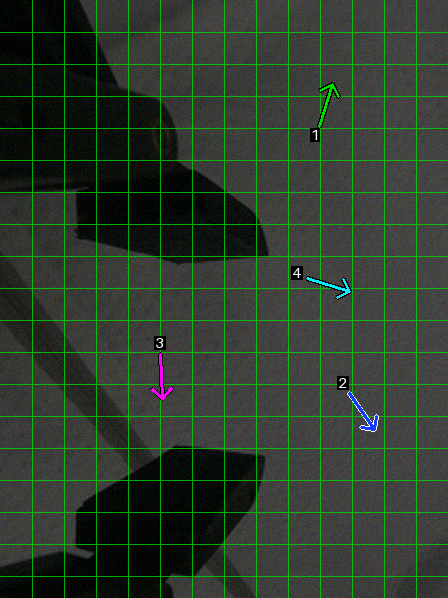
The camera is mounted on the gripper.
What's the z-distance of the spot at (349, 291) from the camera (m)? about 0.212 metres
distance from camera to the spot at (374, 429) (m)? about 0.245 metres
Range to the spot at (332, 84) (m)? about 0.182 metres
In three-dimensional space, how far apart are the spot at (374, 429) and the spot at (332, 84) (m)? about 0.183 metres
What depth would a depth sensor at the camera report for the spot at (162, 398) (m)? about 0.177 metres
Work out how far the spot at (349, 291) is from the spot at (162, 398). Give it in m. about 0.106 metres
